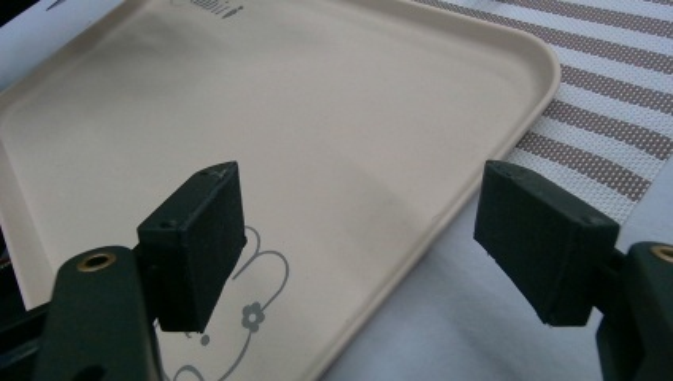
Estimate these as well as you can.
From where the picture was taken, pixel column 518, row 323 is about 4.7 inches away.
A string stretched from pixel column 148, row 267 to pixel column 567, row 99 would measure 7.2 inches.
Of pixel column 399, row 300 and pixel column 148, row 267, the camera is farther from pixel column 399, row 300.
